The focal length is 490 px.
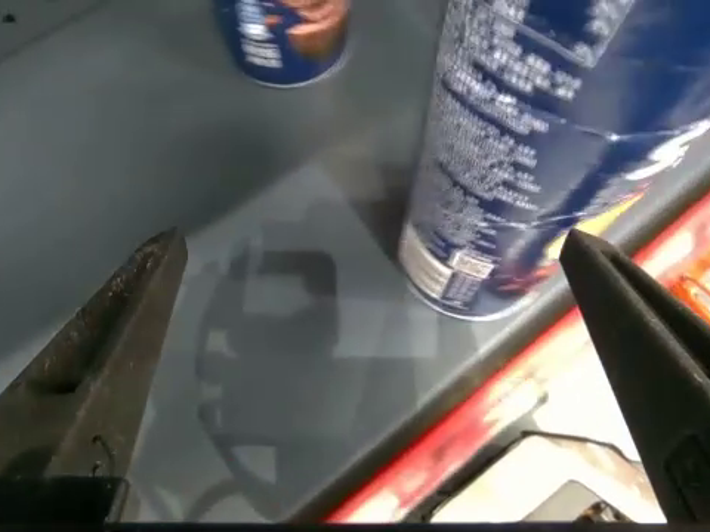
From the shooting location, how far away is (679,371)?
82 mm

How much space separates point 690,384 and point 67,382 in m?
0.10

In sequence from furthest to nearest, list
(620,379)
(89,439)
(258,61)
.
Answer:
(258,61) > (620,379) > (89,439)

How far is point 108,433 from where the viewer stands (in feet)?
0.26

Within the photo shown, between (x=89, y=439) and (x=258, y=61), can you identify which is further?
(x=258, y=61)

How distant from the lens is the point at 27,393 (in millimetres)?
72

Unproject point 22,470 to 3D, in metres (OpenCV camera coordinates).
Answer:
(-0.044, 0.027, 0.061)

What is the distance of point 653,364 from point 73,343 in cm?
10.4

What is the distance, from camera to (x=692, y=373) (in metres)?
0.08

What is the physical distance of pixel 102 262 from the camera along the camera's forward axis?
8.50 inches

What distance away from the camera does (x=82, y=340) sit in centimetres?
8.4

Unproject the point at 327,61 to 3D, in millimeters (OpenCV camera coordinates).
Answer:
(-14, -102, 239)

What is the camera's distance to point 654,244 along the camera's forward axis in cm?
23.4

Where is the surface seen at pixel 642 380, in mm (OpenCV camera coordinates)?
(54, 22, 92)

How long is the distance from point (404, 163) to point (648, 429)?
17.3 cm

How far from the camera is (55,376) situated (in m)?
0.08

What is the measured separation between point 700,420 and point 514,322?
0.454 feet

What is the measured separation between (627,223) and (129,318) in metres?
0.23

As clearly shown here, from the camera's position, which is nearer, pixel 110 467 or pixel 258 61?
pixel 110 467

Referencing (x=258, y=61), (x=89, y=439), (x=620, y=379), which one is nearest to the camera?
(x=89, y=439)

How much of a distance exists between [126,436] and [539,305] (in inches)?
7.09

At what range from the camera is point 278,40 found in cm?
21.5
